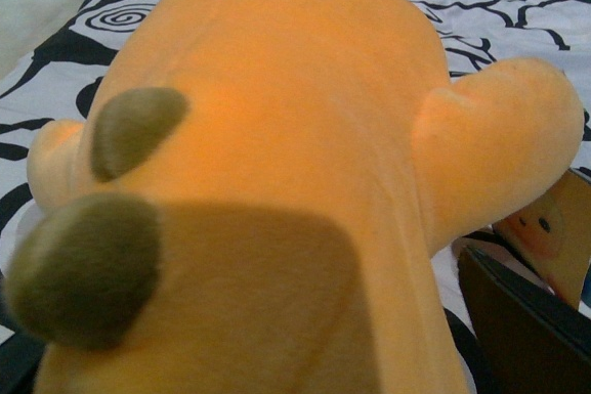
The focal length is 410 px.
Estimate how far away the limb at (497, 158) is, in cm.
11.9
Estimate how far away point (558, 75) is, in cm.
12.6
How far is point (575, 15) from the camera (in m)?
0.493
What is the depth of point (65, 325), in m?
0.057
